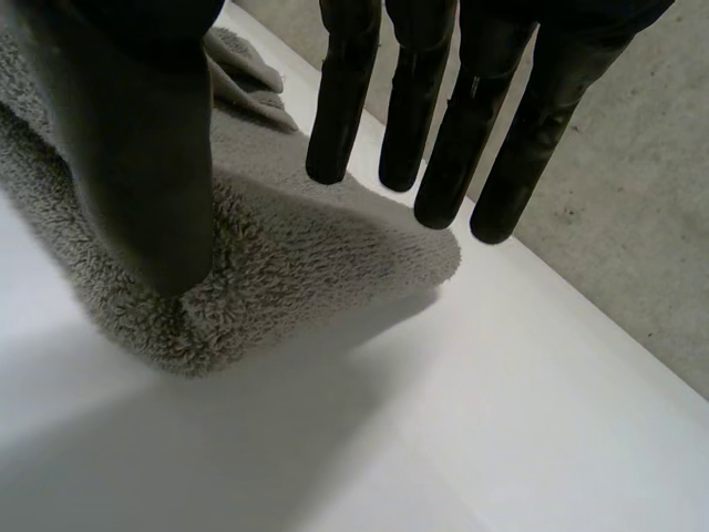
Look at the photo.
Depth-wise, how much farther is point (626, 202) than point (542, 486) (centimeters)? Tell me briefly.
Relative to point (542, 486), point (626, 202) is further back by 38.3 cm.
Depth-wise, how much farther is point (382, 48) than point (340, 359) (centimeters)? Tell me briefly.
Relative to point (340, 359), point (382, 48) is further back by 54.8 cm.
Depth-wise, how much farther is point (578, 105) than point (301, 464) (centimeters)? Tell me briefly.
Relative to point (301, 464), point (578, 105) is further back by 46.0 cm.
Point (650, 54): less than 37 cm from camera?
No.
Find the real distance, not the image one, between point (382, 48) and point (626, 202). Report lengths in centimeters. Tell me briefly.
Taking depth into account, point (382, 48) and point (626, 202) are 45.5 cm apart.
